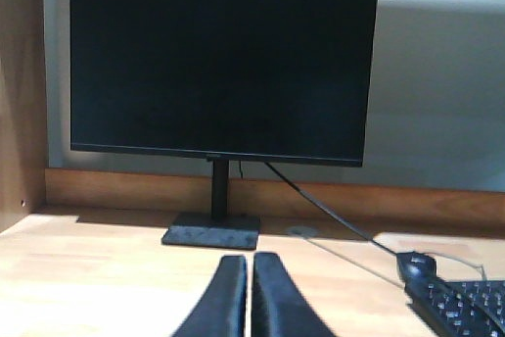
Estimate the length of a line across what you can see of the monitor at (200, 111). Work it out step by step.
Actual size ~ 54.8 cm
Endpoints: (71, 107), (365, 117)
Size in the image = sqrt((365 - 71)**2 + (117 - 107)**2) = 294 px
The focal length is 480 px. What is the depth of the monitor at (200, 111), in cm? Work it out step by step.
Distance = focal length * actual size / size in the image = 480 * 54.8 / 294 = 89.5 cm
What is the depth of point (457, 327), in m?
0.605
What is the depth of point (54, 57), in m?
1.039
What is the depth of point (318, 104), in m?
0.894
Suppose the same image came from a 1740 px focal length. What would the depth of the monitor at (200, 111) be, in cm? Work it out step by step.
Distance = focal length * actual size / size in the image = 1740 * 54.8 / 294 = 324.3 cm
